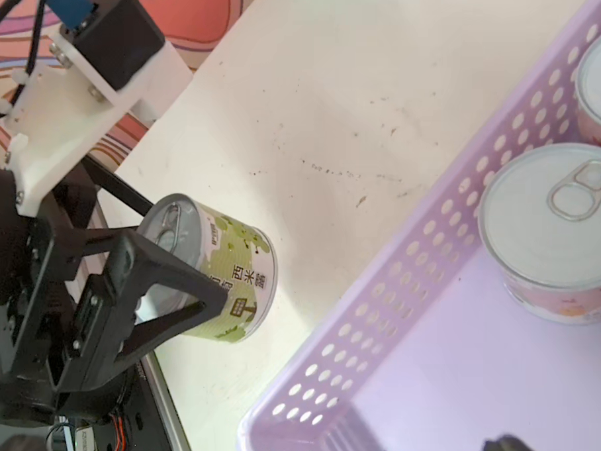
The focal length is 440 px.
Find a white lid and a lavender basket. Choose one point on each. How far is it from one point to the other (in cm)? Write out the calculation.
White lid: at (559, 184), depth ≈ 23.4 cm
Lavender basket: at (431, 369), depth ≈ 28.9 cm
Difference in the image plane ≈ 11.9 cm
Depth difference = 28.9 - 23.4 = 5.5 cm
Total distance = √(difference in the image plane² + depth difference²) = √(11.9² + 5.5²) = 13.1 cm
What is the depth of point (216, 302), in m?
0.24
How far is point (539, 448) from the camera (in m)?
0.24
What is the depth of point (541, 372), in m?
0.26
